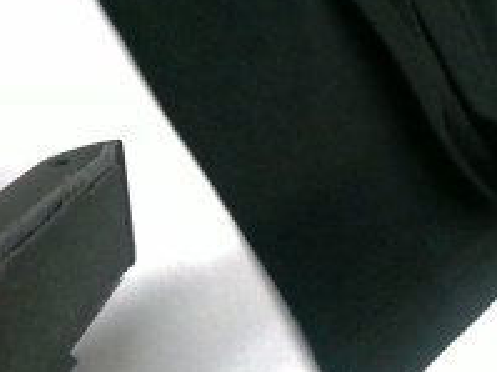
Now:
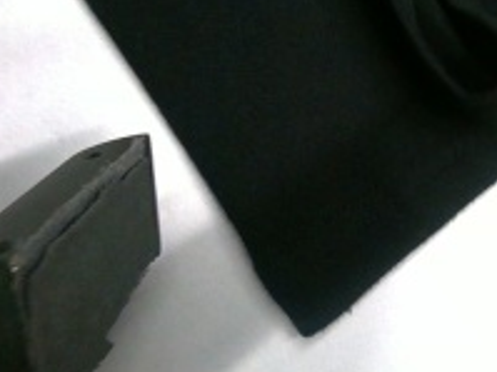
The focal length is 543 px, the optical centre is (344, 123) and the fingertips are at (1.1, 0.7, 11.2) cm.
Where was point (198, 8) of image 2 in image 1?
[260, 121]
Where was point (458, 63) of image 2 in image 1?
[485, 168]
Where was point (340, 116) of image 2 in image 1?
[383, 215]
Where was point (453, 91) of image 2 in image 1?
[482, 192]
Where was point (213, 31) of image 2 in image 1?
[272, 140]
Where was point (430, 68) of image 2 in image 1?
[460, 171]
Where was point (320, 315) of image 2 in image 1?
out of view
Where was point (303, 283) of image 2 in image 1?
[357, 370]
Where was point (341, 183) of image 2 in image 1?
[386, 276]
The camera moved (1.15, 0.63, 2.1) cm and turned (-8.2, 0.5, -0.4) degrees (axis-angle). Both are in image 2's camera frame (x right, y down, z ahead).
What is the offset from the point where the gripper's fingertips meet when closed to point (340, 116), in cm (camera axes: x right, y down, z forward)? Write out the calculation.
Same point in image 1: (383, 215)
Lens distortion: small
With the camera's turn undone = (383, 215) rotated by (8.2, -0.5, 0.4) degrees = (377, 137)
Disparity in x = 377 − 340 = 37 px
Pixels from centre = 377 − 344 = 33 px
Depth = (focal length × move right − pixels from centre × move ahead) / disparity = (543 × 1.15 − 33 × 2.1) / 37 = (624.45 − 69.3) / 37 = 555.15 / 37 = 15.0 cm
Right of the camera = (x − centre x) × depth / focal length = (340 − 344) × 15.0 / 543 = -0.1 cm
Down from the camera = (y − centre y) × depth / focal length = (116 − 123) × 15.0 / 543 = -0.2 cm
Offset = (right, down, depth) − fingertips = (-0.1, -0.2, 15.0) − (1.1, 0.7, 11.2) = (-1.2, -0.9, 3.8) cm
Would closing now pinch that exact spot? no
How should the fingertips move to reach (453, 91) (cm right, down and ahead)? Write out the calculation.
Same point in image 1: (482, 192)
Lens distortion: small
With the camera's turn undone = (482, 192) rotated by (8.2, -0.5, 0.4) degrees = (476, 115)
Disparity in y = 115 − 91 = 24 px
Pixels from centre = 115 − 123 = -8 px
Depth = (focal length × move down − pixels from centre × move ahead) / disparity = (543 × 0.63 − (-8) × 2.1) / 24 = (342.09 − (-16.8)) / 24 = 358.89 / 24 = 15.0 cm
Right of the camera = (x − centre x) × depth / focal length = (453 − 344) × 15.0 / 543 = 3.0 cm
Down from the camera = (y − centre y) × depth / focal length = (91 − 123) × 15.0 / 543 = -0.9 cm
Offset = (right, down, depth) − fingertips = (3.0, -0.9, 15.0) − (1.1, 0.7, 11.2) = (1.9, -1.6, 3.8) cm
Would closing now pinch that exact spot? no
